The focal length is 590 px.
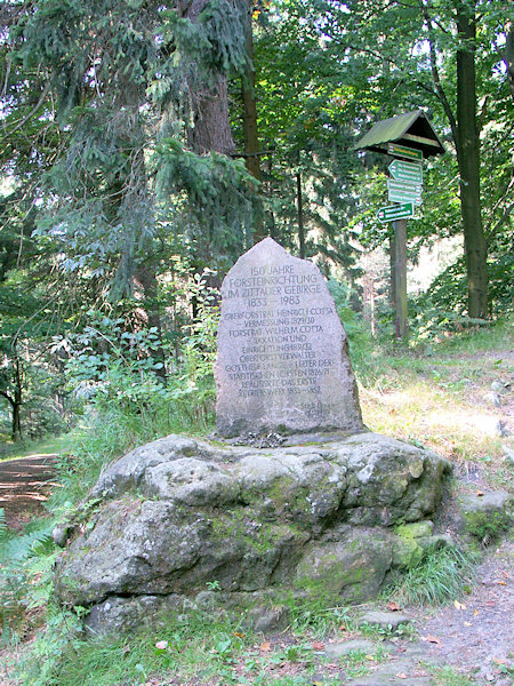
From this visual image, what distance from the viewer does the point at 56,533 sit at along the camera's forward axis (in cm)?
457

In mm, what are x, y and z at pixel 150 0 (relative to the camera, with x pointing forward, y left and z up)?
(7934, 1448, 4639)

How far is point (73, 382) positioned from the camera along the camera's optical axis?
20.1ft

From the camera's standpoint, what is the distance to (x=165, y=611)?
12.3 ft

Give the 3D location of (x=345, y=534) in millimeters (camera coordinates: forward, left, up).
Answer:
(4203, -636, -1374)

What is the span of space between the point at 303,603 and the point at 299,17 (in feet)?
39.6

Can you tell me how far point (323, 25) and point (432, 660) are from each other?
1235 cm

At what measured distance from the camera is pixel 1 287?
359 inches

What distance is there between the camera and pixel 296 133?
14.2 m

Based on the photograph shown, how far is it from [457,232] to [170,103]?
9791 millimetres

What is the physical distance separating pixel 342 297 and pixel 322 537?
4706 mm

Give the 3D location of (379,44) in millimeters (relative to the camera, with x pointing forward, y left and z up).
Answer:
(11352, -2382, 5795)

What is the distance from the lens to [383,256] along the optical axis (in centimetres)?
4141

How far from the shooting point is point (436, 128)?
14453mm

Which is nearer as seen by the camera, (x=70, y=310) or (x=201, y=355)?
(x=201, y=355)

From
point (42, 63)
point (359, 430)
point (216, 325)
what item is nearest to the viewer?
point (359, 430)

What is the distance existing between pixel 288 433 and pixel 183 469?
1192mm

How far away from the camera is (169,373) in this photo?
741cm

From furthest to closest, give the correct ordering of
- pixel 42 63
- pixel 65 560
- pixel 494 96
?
pixel 494 96 → pixel 42 63 → pixel 65 560

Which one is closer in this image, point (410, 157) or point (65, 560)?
point (65, 560)

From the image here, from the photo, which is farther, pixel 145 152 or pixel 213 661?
pixel 145 152

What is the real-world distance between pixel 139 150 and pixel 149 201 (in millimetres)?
811

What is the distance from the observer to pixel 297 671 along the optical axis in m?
3.33
